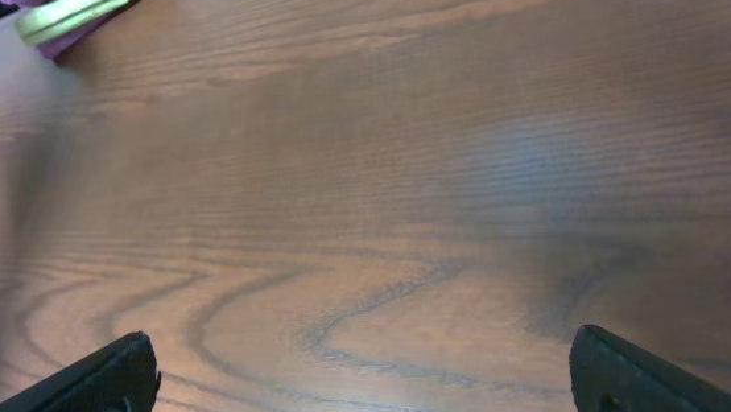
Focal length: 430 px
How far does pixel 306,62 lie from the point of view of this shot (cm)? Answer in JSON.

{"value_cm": 36.0}

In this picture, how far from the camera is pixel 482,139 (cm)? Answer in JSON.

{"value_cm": 27.5}

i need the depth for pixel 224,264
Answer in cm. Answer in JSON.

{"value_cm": 31.4}

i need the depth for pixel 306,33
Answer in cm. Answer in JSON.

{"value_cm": 37.4}

